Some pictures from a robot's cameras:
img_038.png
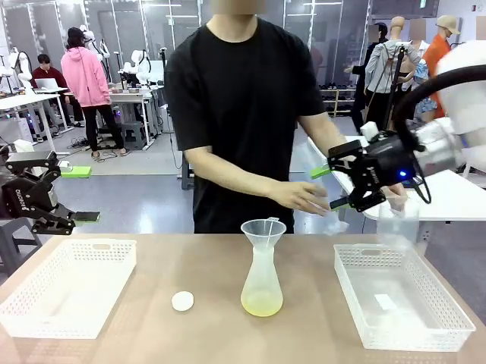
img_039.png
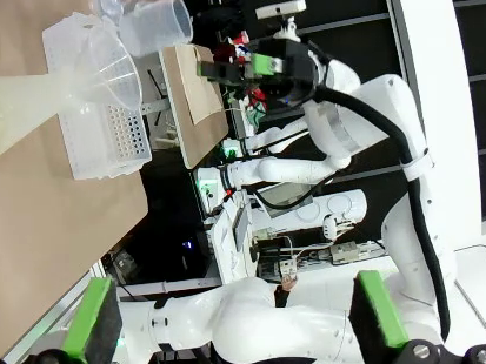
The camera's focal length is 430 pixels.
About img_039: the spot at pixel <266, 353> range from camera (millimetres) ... 733
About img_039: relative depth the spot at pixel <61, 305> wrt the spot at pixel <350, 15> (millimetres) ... -3948
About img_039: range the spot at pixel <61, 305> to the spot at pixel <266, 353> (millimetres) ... 369
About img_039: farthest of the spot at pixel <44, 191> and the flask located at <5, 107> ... spot at pixel <44, 191>
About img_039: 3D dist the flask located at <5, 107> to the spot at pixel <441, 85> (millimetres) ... 4697
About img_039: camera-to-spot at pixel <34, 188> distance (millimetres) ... 573
